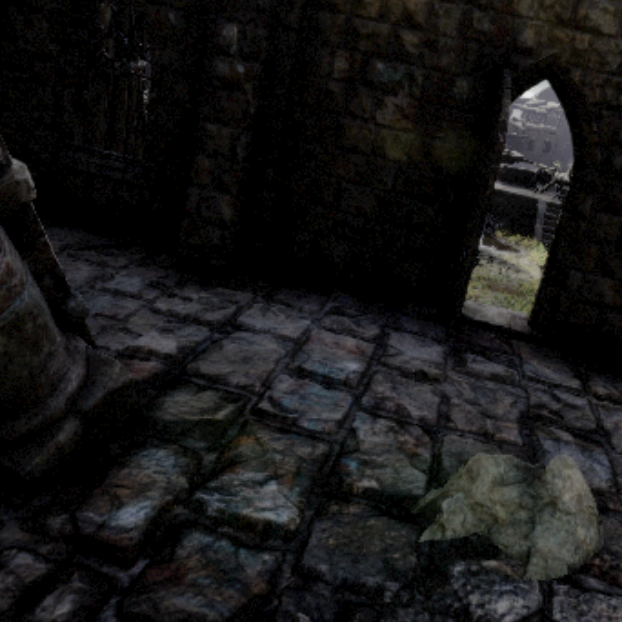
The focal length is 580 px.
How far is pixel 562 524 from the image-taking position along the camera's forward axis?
16.1 feet

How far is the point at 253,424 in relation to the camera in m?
5.93

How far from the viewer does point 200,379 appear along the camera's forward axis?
256 inches

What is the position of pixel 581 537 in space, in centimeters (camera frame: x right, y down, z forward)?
(228, 187, 489)

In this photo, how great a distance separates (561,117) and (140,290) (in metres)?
53.3

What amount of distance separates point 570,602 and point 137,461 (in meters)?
3.57

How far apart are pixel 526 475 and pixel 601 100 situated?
5.20 m

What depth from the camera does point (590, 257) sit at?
26.6ft

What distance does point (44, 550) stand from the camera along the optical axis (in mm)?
4476

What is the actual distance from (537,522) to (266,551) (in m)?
2.22

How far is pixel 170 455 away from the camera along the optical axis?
5.41 m

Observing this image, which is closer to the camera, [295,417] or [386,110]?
[295,417]

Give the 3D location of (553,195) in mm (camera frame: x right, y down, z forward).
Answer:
(10776, -5107, 24049)

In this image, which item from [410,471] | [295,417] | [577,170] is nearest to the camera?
[410,471]

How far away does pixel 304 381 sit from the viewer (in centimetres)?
675

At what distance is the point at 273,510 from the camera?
499 cm

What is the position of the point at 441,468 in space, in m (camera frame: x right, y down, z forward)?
(1.27, 1.46, 5.69)

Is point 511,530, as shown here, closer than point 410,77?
Yes

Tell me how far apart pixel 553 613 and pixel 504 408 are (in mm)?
2740

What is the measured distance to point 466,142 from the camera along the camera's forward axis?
26.3ft

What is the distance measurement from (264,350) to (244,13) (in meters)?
4.55

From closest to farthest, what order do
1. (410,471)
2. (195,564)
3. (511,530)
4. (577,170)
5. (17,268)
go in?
(17,268) → (195,564) → (511,530) → (410,471) → (577,170)

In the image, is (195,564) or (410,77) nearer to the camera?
(195,564)
